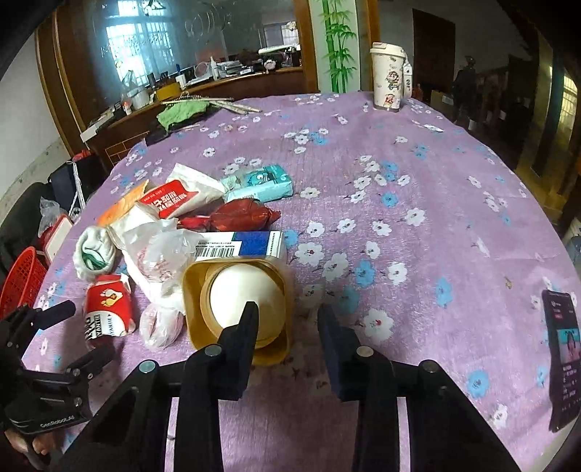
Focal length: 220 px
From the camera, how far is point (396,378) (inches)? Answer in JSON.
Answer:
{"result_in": 2.5}
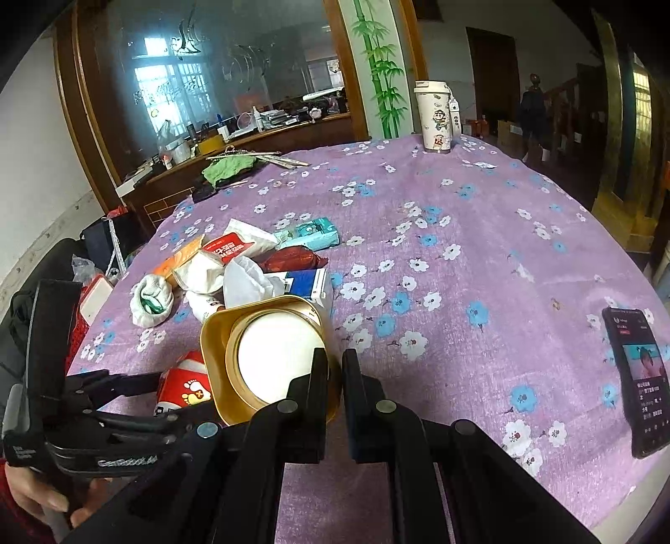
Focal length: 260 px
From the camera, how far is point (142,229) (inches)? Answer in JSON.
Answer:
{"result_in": 44.2}
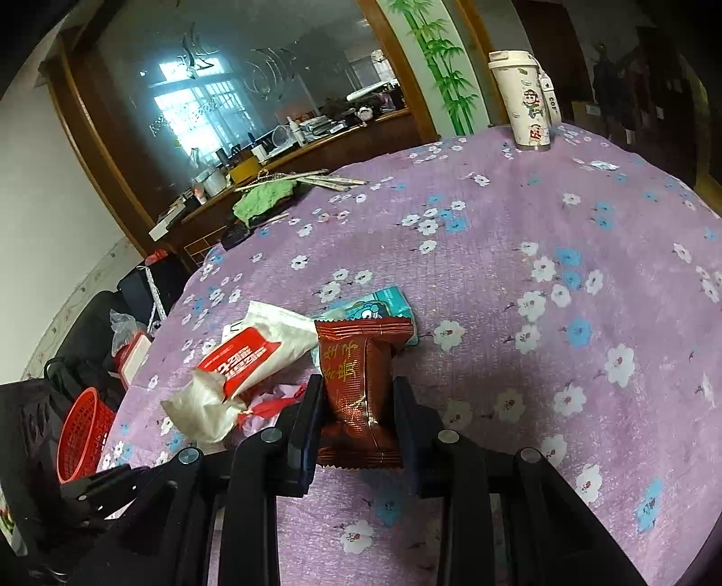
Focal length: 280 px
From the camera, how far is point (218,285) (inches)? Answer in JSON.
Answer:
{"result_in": 16.6}
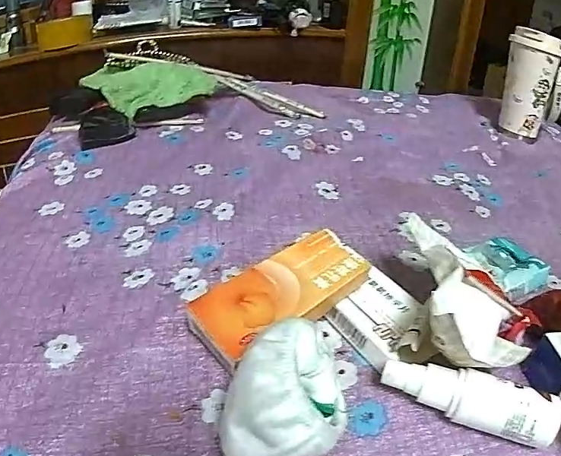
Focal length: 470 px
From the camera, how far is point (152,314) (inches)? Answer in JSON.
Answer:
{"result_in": 11.1}
